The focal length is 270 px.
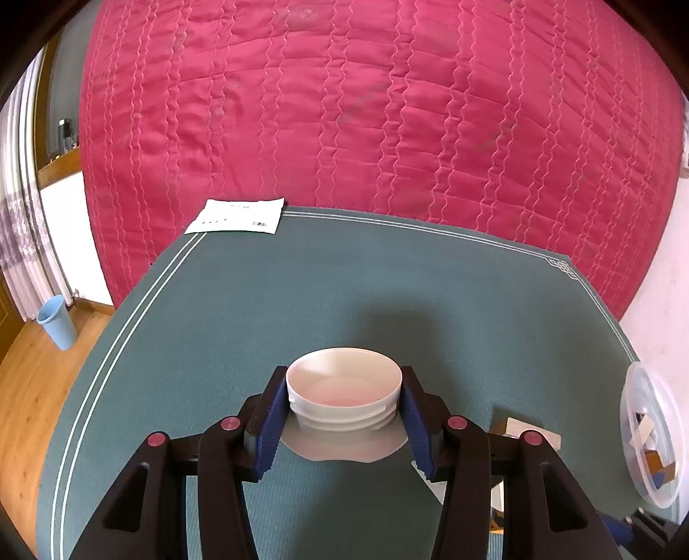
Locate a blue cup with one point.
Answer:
[56,321]

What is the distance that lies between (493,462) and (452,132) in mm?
460

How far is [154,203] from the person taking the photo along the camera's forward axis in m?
0.418

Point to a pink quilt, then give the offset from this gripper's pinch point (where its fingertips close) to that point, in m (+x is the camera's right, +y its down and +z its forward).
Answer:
[366, 108], offset (0.033, -0.341, 0.207)

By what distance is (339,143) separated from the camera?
377 mm

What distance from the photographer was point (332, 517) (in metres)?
0.122

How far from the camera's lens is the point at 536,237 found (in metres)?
0.449

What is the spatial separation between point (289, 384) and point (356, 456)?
0.038 m

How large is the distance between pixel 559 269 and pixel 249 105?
2.143 ft

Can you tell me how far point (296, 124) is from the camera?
0.355 metres

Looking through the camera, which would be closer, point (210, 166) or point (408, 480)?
point (408, 480)

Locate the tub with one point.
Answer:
(646,431)

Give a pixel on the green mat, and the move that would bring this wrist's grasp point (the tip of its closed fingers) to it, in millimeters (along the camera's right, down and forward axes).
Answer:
(302, 293), offset (-45, -43, 144)

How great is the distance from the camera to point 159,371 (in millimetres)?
180

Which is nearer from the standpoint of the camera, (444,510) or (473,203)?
(444,510)

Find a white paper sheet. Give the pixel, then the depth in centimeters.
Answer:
[237,216], 38.0 centimeters

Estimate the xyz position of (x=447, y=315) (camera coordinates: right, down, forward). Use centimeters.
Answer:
(11.0, 1.5, 27.2)

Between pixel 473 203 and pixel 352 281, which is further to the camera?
pixel 473 203

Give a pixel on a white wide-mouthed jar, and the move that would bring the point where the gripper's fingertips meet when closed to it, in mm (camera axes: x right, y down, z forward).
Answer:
(345, 414), offset (0, 4, -44)

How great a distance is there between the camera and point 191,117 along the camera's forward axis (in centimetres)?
32.9

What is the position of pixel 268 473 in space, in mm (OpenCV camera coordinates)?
(-49, 111, 139)

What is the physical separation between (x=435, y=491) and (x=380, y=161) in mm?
442

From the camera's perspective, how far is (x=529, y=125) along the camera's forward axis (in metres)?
0.309
